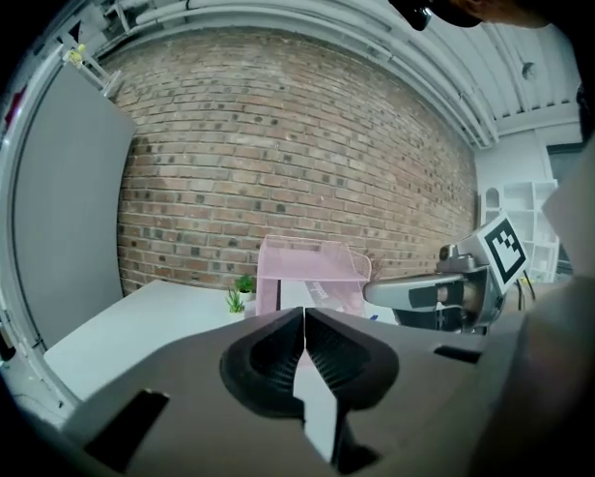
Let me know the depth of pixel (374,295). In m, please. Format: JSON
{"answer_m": 0.139}

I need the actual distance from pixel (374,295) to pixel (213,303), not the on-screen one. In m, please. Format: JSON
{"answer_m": 0.570}

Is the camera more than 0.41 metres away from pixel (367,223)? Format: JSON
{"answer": true}

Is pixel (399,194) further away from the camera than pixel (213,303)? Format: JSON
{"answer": true}

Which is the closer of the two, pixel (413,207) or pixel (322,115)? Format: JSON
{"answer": "pixel (322,115)"}

